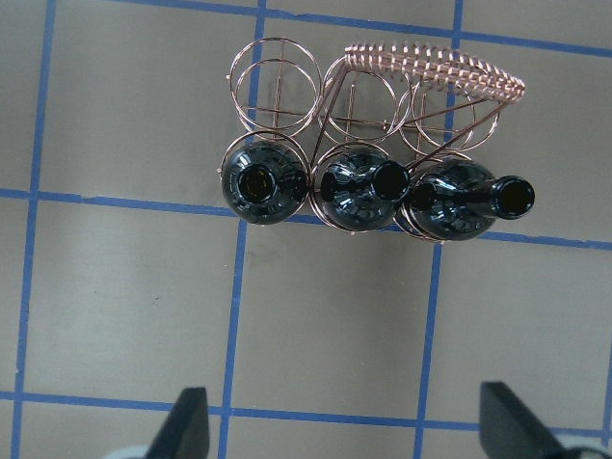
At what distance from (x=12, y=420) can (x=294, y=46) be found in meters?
0.56

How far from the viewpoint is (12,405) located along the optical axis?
1.746ft

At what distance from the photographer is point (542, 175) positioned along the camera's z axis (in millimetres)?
546

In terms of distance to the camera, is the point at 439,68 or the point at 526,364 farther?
the point at 526,364

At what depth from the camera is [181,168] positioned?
52.9 centimetres

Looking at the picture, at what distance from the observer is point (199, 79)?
1.725 feet

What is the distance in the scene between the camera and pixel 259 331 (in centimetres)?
54.0

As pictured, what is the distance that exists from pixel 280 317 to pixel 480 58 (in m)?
0.40

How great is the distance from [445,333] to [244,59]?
41.2 cm

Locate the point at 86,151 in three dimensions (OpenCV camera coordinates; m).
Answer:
(-0.258, -0.091, 0.524)

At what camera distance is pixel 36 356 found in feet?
1.74

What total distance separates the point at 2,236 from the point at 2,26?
24.4cm

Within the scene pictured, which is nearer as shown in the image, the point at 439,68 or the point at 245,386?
the point at 439,68

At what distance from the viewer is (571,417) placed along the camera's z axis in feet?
1.84

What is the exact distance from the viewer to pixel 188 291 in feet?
1.75

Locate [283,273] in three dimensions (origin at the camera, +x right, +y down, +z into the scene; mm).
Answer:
(-27, 53, 538)

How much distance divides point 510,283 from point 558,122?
20.7 cm

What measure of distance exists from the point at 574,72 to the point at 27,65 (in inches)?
25.86

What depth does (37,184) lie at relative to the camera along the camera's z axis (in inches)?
20.60

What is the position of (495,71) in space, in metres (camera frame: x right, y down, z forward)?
(0.094, -0.078, 0.218)

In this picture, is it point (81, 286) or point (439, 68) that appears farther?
point (81, 286)
